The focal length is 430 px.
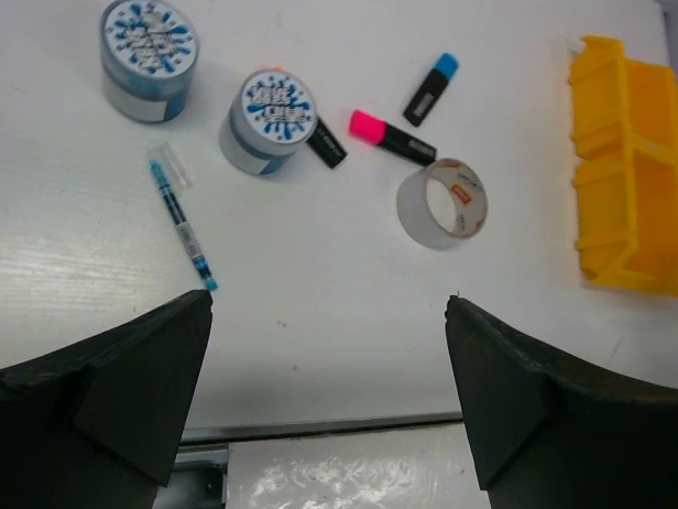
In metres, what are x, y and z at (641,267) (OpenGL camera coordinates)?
(0.422, -0.018, -0.594)

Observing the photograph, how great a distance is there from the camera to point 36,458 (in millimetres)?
67

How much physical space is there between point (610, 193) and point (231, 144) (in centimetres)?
47.0

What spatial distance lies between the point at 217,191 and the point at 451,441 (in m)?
0.33

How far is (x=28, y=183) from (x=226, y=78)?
0.596 feet

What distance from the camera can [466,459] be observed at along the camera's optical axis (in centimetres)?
43.3

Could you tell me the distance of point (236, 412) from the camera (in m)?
0.35

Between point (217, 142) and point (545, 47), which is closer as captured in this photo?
point (217, 142)

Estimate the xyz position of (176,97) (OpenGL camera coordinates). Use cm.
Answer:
(-12.3, 11.9, -32.8)

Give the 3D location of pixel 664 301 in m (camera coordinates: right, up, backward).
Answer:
(0.495, -0.071, -0.646)

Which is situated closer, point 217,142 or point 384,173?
point 217,142

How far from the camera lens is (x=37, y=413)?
67mm

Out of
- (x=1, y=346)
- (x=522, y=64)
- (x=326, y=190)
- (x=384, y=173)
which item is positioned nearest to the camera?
(x=1, y=346)

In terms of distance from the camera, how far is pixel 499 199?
20.52 inches

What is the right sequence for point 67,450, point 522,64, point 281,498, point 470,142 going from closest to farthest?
point 67,450 < point 281,498 < point 470,142 < point 522,64

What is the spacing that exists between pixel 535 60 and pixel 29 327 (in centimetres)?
65.8

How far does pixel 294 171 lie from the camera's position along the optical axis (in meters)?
0.41

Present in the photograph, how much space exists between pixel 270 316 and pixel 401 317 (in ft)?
0.44

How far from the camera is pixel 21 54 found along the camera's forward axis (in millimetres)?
322

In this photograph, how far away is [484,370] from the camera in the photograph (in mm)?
107

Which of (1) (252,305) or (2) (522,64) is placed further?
(2) (522,64)

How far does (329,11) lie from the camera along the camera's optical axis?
0.45 meters

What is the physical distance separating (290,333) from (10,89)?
0.28m
